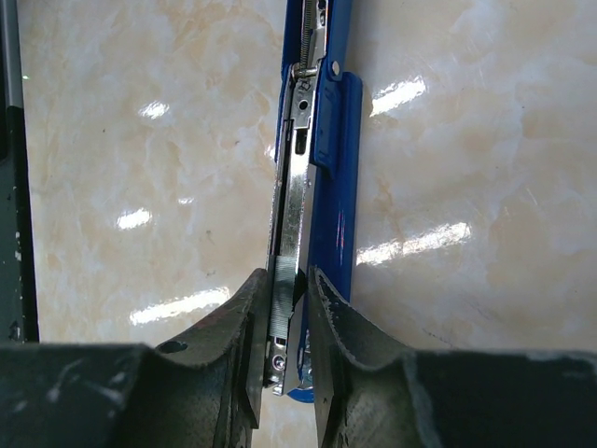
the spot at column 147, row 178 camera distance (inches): 10
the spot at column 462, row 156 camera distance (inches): 6
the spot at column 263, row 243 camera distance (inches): 8
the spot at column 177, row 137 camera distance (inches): 9
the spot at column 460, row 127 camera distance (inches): 6
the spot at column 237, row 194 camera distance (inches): 8
